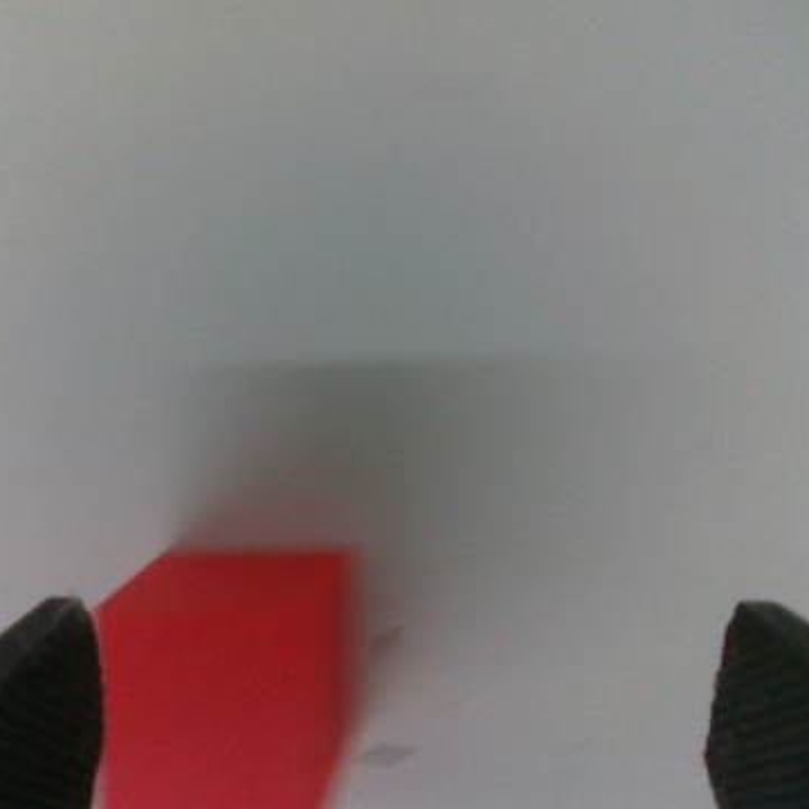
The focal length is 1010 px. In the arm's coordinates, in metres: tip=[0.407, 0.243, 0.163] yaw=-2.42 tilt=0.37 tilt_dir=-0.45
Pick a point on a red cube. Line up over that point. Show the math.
Red cube: at (230, 670)
Spot straight below the gripper: (454, 535)
Gap right in the picture ≈ -0.039 m
Gap up in the picture ≈ -0.019 m
Picture right, in the arm's axes = (cos(yaw), sin(yaw)) = (cos(-2.42), sin(-2.42)) = (-0.751, -0.661)
Picture up, in the arm's axes = (-sin(yaw), cos(yaw)) = (0.661, -0.751)
Move = gap right × picture right + gap up × picture up = -0.039 × (-0.751, -0.661) + (-0.019) × (0.661, -0.751) = (0.017, 0.040) m
Target = tip + move = (0.407, 0.243) + (0.017, 0.040) = (0.424, 0.283) m
Length of the move = √(0.017² + 0.040²) = 0.043 m
Lined up to begin with (within 0.02 m)? 0.043 ≥ 0.02, so no
